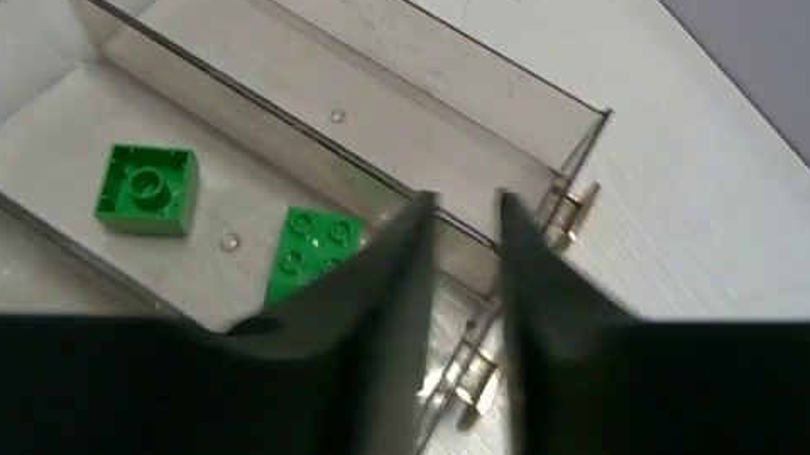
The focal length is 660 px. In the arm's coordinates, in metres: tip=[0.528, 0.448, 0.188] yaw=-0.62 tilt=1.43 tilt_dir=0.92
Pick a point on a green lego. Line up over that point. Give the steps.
Green lego: pixel (149, 183)
Going straight down, the gripper lands at: (397, 359)
Offset right in the image ≈ -0.110 m
Offset up in the image ≈ 0.061 m
Image right, in the arm's axes = (cos(yaw), sin(yaw)) = (cos(-0.62), sin(-0.62)) = (0.814, -0.581)
Image up, in the arm's axes = (-sin(yaw), cos(yaw)) = (0.581, 0.814)
Move = offset right * image right + offset up * image up = -0.110 * (0.814, -0.581) + 0.061 * (0.581, 0.814) = (-0.054, 0.114) m
Target = tip + move = (0.528, 0.448) + (-0.054, 0.114) = (0.474, 0.562) m
Distance to move = sqrt((-0.054)^2 + 0.114^2) = 0.126 m
Lined up already (within 0.02 m)? 0.126 >= 0.02, so no
